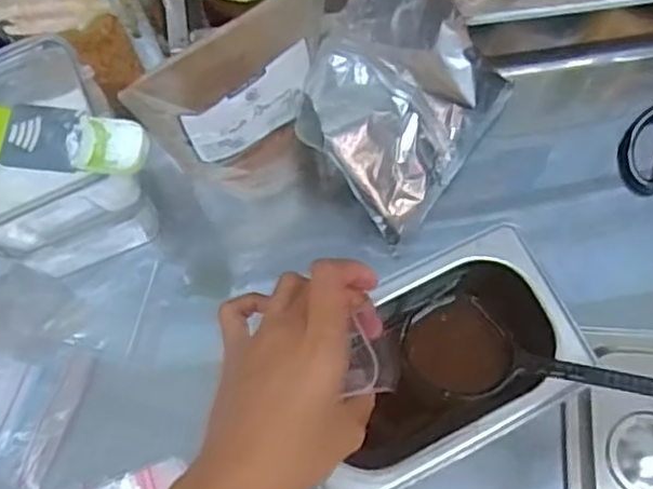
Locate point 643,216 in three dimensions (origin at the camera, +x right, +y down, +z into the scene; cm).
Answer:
(34.4, -3.1, 75.8)

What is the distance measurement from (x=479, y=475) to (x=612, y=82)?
1.446ft

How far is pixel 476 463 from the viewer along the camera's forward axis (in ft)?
2.129

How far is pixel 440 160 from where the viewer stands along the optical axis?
1.714 ft

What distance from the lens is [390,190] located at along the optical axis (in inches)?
19.92

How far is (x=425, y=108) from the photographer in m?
0.493

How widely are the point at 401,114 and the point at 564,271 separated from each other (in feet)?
1.373

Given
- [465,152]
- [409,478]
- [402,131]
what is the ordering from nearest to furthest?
[409,478], [402,131], [465,152]

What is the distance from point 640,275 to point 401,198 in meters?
0.384

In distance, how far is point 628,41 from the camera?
644mm

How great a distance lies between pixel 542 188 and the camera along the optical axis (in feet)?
2.673

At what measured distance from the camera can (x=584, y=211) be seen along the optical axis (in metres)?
0.798

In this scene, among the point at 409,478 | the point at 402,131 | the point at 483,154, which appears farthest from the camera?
the point at 483,154

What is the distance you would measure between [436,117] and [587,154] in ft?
1.215

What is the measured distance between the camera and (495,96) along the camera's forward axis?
1.788 feet

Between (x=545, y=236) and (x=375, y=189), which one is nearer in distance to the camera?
(x=375, y=189)

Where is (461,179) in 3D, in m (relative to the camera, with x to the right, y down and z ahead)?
(0.154, -0.074, 0.809)

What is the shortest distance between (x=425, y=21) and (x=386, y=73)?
65mm

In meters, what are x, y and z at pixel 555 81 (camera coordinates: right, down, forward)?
(0.250, -0.179, 0.769)

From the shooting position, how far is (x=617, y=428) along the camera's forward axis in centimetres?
48.3

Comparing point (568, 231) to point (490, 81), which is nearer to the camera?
point (490, 81)

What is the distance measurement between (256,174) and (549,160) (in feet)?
1.275
